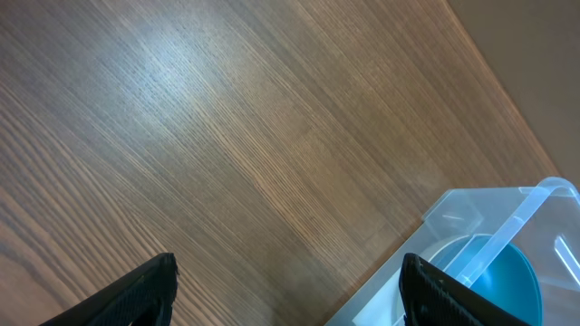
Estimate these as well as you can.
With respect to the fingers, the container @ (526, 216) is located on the right.
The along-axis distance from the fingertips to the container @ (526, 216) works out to 16.1 cm.
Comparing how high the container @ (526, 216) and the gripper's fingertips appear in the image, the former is higher.
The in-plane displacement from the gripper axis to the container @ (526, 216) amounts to 23.0 cm to the right and 9.8 cm down.
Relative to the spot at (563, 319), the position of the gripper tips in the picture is higher.
